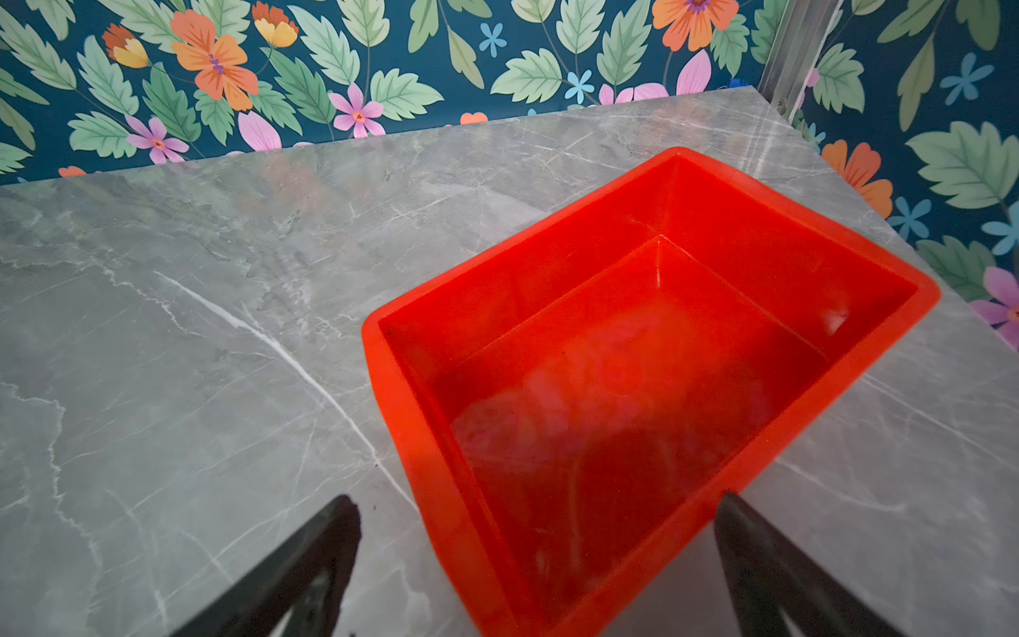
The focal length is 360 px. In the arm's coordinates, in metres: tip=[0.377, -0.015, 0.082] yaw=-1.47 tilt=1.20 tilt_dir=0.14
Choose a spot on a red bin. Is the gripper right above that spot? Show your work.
Red bin: at (650, 353)
Spot straight below the gripper: (535, 563)
Gap right in the picture: about 0.064 m
Gap up in the picture: about 0.088 m
Picture right, in the arm's axes = (cos(yaw), sin(yaw)) = (cos(-1.47), sin(-1.47)) = (0.101, -0.995)
Picture up, in the arm's axes = (-sin(yaw), cos(yaw)) = (0.995, 0.101)
Move = gap right * picture right + gap up * picture up = 0.064 * (0.101, -0.995) + 0.088 * (0.995, 0.101) = (0.094, -0.055) m
Goal = tip + move = (0.377, -0.015) + (0.094, -0.055) = (0.471, -0.070) m
Distance to move = sqrt(0.094^2 + (-0.055)^2) = 0.109 m
Lined up (within 0.02 m)? 0.109 >= 0.02, so no
